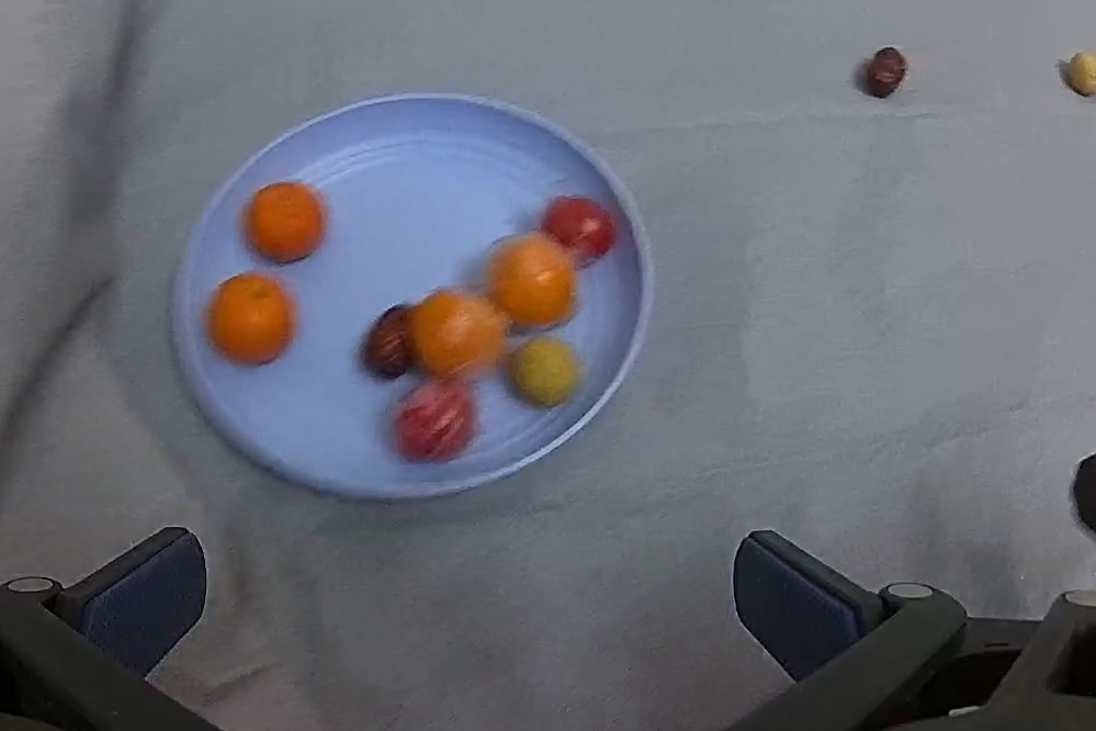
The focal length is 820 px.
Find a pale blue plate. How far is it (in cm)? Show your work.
Position in the image: (422, 182)
Endpoints: (179, 354), (644, 237)
Span in pixels = √((644 - 179)² + (354 - 237)²) = 479 px
Real span ≈ 19.7 cm
Distance = focal length × real span / span in pixels = 820 × 19.7 / 479 = 33.7 cm
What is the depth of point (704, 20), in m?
0.432
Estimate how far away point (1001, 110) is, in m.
0.392
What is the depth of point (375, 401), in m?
0.323
